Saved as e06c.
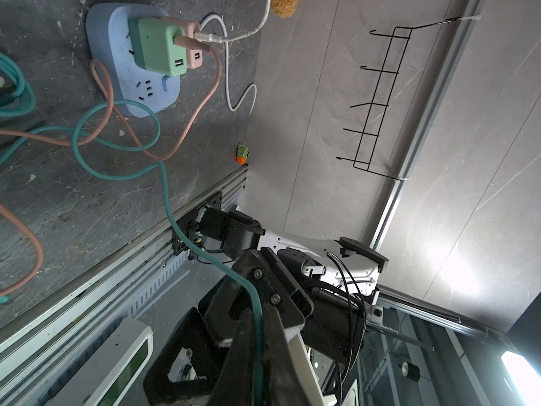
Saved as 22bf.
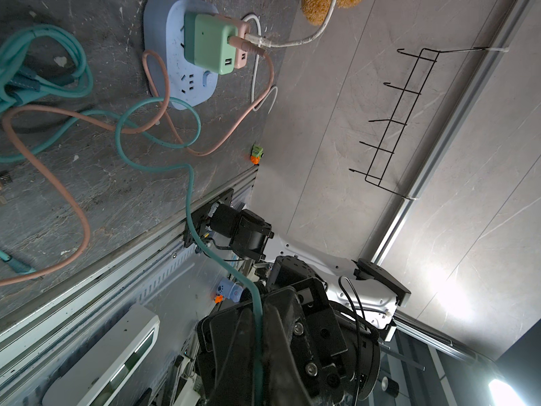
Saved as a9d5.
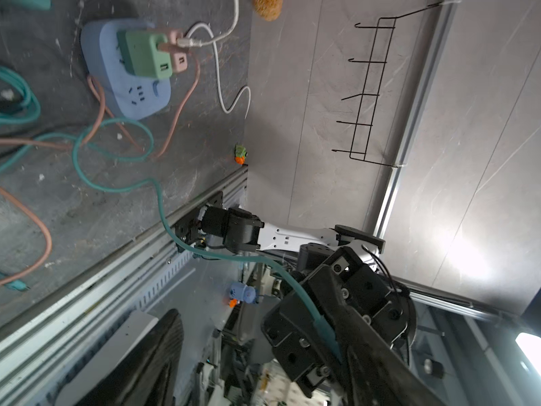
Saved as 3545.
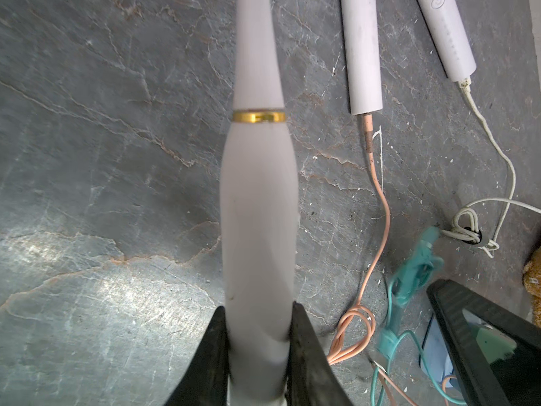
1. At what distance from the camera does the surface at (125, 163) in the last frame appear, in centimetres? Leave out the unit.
12.2
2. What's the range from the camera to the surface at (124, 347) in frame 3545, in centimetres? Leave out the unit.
13.6
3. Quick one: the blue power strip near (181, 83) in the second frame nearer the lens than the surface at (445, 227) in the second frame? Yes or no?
Yes
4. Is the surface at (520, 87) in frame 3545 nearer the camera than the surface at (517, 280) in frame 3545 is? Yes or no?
Yes
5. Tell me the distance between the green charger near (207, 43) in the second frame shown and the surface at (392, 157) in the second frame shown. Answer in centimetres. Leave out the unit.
62.3
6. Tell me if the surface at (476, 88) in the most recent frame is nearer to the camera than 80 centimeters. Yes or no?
Yes
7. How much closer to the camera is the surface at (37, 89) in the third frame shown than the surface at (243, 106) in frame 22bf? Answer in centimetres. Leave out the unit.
29.6
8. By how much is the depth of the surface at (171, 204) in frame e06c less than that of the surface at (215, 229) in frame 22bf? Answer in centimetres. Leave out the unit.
10.3
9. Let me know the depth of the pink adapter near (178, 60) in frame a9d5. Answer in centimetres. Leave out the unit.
25.9
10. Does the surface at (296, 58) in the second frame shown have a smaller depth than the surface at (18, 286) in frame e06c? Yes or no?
No
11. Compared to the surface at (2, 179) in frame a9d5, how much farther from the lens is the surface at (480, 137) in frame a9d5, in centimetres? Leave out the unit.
42.2
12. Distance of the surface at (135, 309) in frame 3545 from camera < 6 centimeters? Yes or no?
No
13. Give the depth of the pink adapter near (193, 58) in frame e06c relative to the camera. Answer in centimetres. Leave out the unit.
23.2
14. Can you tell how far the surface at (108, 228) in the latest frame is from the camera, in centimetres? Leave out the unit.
12.2
